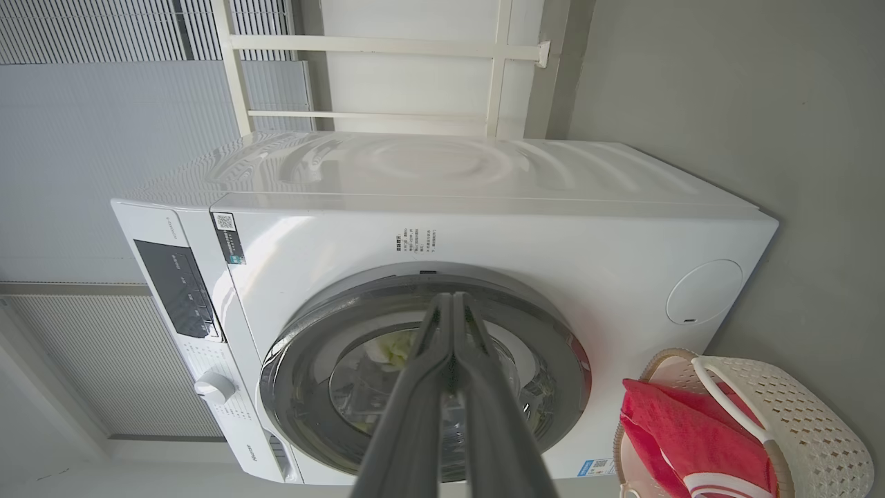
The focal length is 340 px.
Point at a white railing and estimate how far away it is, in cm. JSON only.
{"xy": [496, 50], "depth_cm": 93.7}
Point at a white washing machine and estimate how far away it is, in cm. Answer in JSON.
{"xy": [302, 237], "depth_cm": 36.8}
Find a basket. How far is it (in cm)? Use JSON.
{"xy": [816, 460], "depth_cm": 28.1}
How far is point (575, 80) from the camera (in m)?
0.948
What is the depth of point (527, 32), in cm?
100.7
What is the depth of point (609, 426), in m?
0.581
